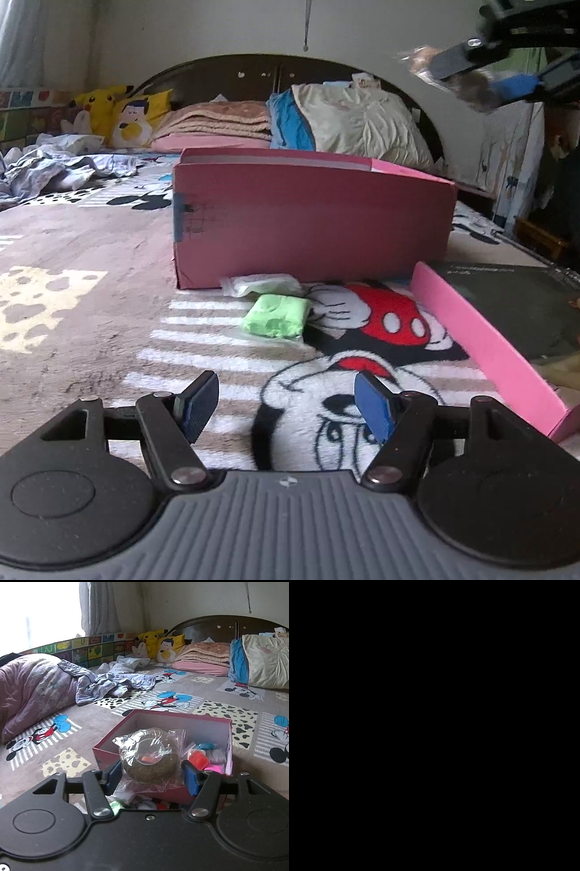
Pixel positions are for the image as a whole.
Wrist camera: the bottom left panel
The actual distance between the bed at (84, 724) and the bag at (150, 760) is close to 587 mm.
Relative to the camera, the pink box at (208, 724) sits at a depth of 400 mm.
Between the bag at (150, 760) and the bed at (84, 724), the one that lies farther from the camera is the bed.
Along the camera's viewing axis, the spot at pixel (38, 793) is 66 mm out.
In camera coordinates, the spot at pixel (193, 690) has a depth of 865 mm.
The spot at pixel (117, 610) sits 1512 mm from the camera.
